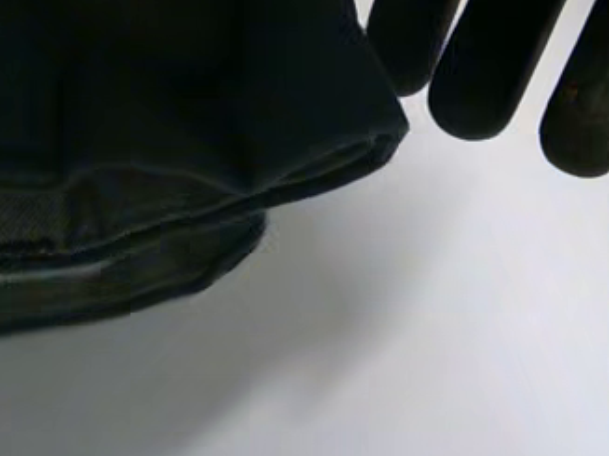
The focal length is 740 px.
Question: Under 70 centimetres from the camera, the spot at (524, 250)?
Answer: yep

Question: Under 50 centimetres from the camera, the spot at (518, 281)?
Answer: yep

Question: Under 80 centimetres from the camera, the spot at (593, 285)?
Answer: yep

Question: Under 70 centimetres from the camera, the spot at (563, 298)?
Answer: yep

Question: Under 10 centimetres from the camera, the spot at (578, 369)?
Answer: nope

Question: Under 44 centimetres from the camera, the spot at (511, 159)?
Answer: yep

